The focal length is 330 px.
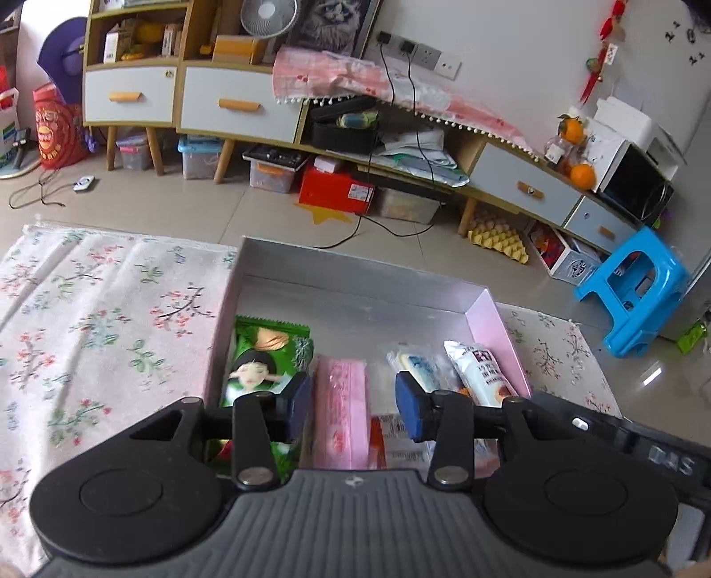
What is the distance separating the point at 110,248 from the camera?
264mm

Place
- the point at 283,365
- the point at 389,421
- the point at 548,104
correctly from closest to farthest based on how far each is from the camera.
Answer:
the point at 283,365, the point at 389,421, the point at 548,104

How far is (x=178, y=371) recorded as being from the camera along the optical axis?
0.212 m

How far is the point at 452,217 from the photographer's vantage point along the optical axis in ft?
3.842

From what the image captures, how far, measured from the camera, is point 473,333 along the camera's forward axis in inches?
12.97

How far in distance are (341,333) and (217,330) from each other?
0.395 feet

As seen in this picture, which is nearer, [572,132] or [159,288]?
[159,288]

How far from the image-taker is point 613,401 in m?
0.328

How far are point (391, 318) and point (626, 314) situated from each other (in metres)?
1.168

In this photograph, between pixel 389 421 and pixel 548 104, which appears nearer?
pixel 389 421

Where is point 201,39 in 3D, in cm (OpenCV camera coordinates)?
(-43.7, -76.0, 65.1)

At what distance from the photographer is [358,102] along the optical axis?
0.767 m

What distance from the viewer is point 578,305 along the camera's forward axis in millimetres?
1116

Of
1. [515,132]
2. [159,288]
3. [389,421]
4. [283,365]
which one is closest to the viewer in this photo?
[283,365]

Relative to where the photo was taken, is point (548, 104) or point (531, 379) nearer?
point (531, 379)

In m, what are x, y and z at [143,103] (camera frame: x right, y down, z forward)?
(-0.617, -0.588, 0.701)

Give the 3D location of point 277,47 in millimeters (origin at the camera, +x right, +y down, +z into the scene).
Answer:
(-226, -768, 762)

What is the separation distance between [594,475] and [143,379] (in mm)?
250

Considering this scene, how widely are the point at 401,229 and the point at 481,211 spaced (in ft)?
1.376

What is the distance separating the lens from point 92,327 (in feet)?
0.674

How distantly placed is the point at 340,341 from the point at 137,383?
0.168 metres

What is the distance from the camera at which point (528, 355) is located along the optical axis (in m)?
0.342

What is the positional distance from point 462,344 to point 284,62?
2.780 ft
